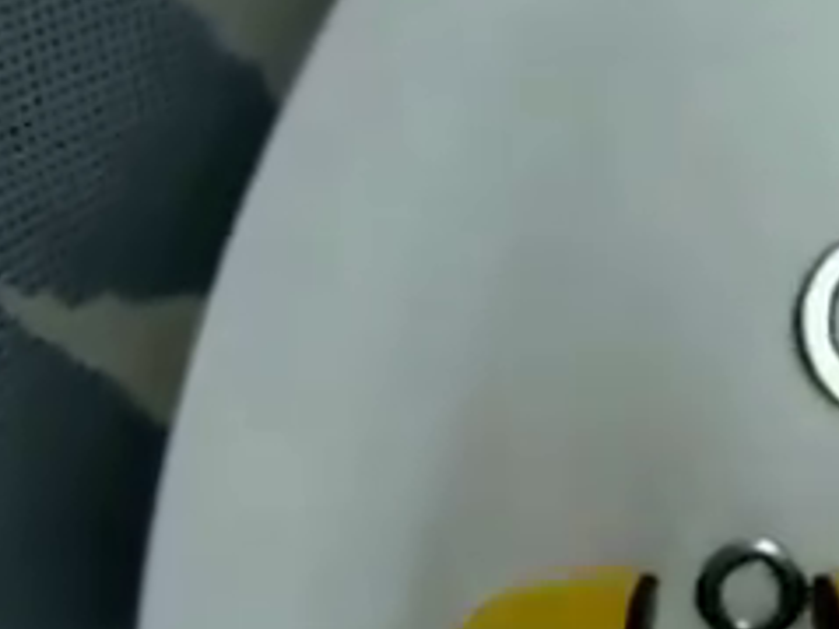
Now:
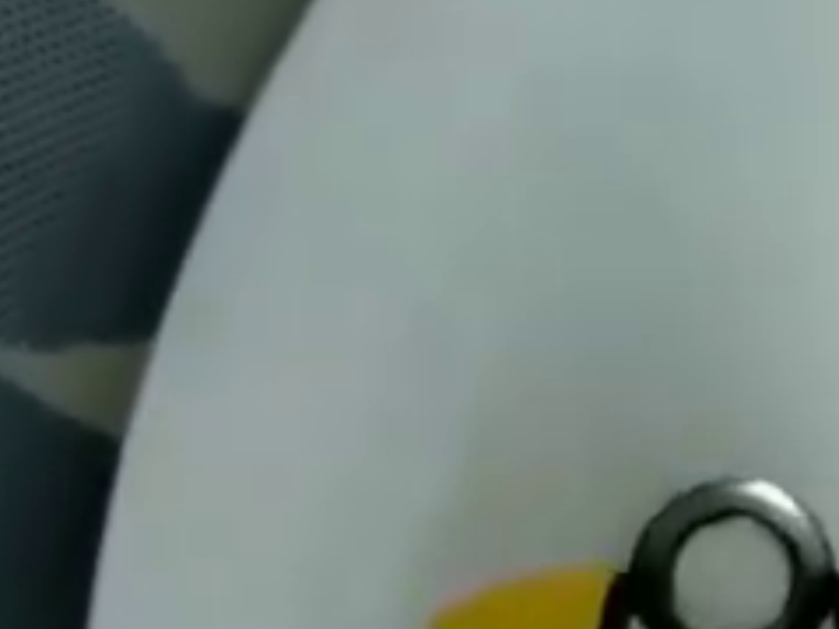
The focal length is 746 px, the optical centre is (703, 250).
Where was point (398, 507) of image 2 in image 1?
[525, 301]
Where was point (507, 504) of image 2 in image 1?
[638, 282]
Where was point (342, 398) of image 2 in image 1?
[461, 208]
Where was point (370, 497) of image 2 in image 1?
[494, 296]
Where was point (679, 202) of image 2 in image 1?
[772, 17]
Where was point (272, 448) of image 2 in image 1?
[383, 266]
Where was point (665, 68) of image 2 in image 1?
out of view
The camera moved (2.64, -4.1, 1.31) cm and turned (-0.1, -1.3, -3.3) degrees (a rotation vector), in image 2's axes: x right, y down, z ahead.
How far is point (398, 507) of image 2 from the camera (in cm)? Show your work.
Same point in image 1: (525, 301)
Lens distortion: too large to triangulate
Depth by eye ≈ 12.7 cm
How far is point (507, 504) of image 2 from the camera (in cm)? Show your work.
Same point in image 1: (638, 282)
Lens distortion: too large to triangulate
Depth by eye ≈ 12.7 cm
